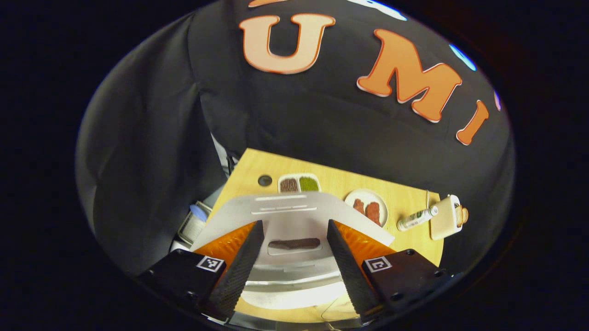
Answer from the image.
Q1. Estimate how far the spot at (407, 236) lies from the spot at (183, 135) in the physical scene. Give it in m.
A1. About 1.217 m, straight-line.

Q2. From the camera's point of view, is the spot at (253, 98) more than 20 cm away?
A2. Yes

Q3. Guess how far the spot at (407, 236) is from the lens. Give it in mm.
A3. The spot at (407, 236) sits about 433 mm away.

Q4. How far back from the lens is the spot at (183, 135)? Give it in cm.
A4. The depth is 60.3 cm.

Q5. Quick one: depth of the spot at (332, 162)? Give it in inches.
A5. I'd estimate 28.3 in.

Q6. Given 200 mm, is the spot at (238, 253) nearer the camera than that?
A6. Yes

